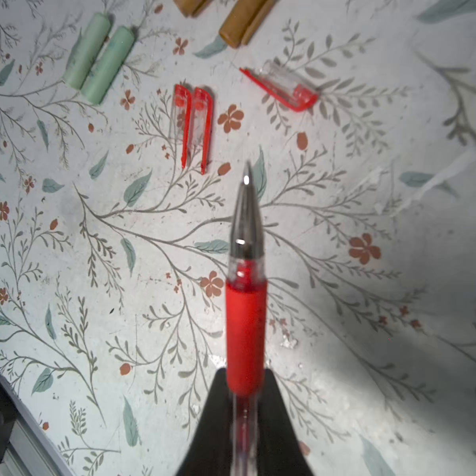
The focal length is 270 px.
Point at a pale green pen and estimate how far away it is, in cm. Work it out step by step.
Pixel: (100, 78)
Edge pixels: (88, 99), (128, 28)
Apparent span = sqrt((128 - 88)**2 + (99 - 28)**2) = 81 px
Physical span ~ 5.8 cm
Depth = focal length * physical span / apparent span = 270 * 5.8 / 81 = 19.3 cm
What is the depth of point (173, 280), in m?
0.174
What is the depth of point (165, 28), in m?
0.189
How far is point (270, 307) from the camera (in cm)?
14.7
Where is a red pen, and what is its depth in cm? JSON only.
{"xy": [245, 409], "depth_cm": 7.2}
